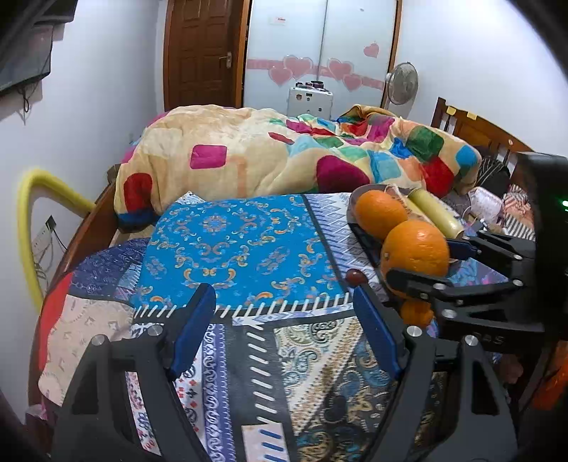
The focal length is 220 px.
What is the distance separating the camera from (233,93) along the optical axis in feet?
5.647

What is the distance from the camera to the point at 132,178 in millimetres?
469

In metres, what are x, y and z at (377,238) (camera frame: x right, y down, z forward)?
(0.102, 0.010, 0.225)

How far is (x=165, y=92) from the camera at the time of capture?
1912mm

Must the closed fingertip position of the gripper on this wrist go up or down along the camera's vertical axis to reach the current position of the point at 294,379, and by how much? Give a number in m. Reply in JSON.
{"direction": "down", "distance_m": 0.074}

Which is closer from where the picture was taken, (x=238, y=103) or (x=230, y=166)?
(x=230, y=166)

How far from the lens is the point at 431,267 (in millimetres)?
137

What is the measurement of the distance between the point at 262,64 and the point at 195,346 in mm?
2118

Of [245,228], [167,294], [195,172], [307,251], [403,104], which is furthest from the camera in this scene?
[403,104]

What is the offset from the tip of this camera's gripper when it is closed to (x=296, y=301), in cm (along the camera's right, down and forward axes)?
(1.1, 3.0, 5.8)

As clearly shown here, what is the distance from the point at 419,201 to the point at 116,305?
0.484 meters

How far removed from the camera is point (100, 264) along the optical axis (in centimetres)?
29.9

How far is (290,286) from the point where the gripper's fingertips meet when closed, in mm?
74

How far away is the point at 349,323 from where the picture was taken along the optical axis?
17.1 centimetres

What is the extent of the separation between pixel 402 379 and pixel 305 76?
218.5 cm

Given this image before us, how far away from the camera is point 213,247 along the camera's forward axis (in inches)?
9.27

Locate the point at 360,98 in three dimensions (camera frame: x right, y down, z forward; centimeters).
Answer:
(76.8, -132.0, 183.8)

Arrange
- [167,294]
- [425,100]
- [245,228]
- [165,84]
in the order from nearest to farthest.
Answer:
[167,294], [245,228], [425,100], [165,84]

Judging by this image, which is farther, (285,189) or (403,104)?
(403,104)

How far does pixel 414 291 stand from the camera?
12.5 centimetres

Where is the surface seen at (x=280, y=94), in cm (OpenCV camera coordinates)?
(-4.3, -124.8, 175.1)

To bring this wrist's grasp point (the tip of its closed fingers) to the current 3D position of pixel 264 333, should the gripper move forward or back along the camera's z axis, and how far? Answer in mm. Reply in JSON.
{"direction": "forward", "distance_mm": 31}

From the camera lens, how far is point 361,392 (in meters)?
0.120

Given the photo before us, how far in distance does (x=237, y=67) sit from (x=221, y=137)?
4.869 ft

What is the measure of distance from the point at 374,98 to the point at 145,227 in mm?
2313

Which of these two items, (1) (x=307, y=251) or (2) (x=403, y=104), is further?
(2) (x=403, y=104)

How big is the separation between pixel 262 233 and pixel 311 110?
1621 mm
